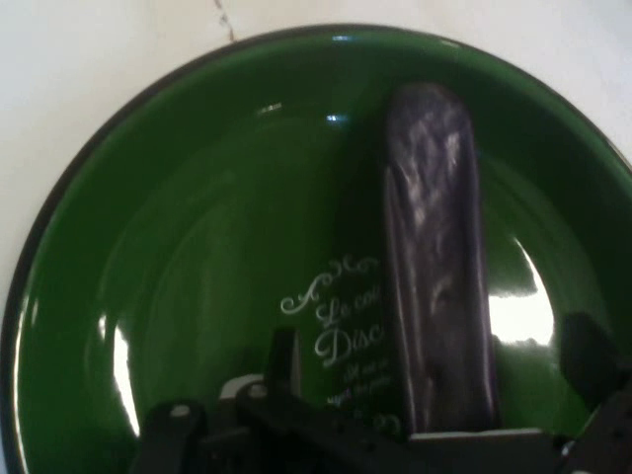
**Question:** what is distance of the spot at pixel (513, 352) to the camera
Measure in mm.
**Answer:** 217 mm.

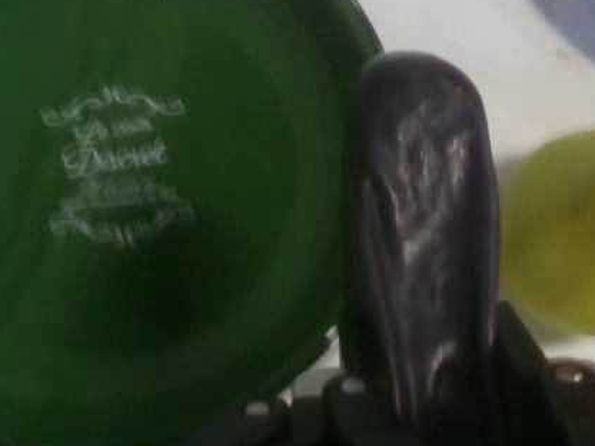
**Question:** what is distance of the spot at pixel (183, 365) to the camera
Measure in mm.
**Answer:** 312 mm.

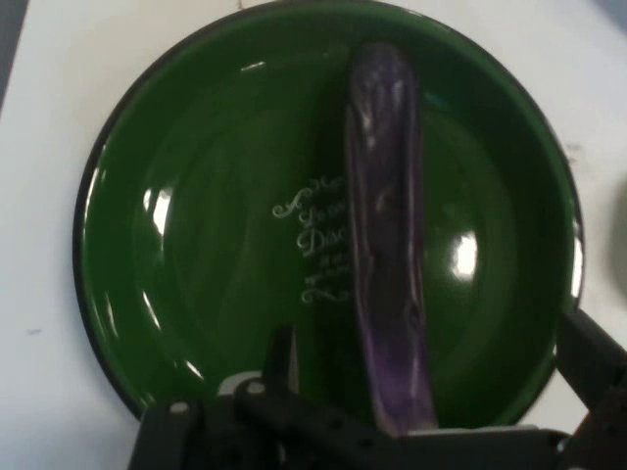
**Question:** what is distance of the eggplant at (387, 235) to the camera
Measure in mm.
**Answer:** 248 mm.

